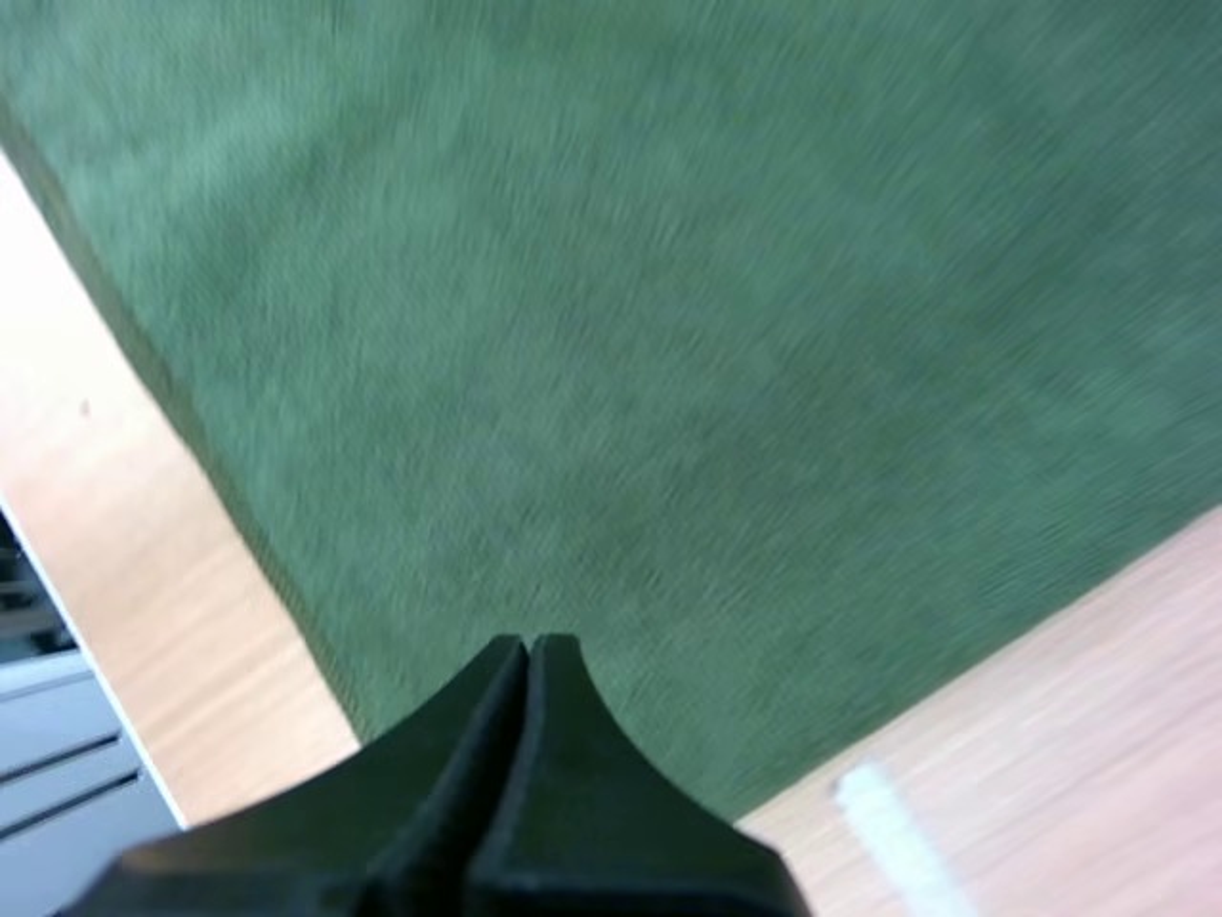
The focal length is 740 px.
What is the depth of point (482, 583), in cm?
15.4
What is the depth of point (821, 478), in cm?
14.2
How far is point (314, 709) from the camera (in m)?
0.163
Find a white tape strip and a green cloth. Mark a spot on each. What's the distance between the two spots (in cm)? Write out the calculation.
White tape strip: pixel (881, 820), depth ≈ 14.3 cm
Green cloth: pixel (757, 344), depth ≈ 14.3 cm
Offset across the image ≈ 9.5 cm
Depth offset = 14.3 - 14.3 = 0.0 cm
Total distance = sqrt(offset across the image^2 + depth offset^2) = sqrt(9.5^2 + 0.0^2) = 9.5 cm
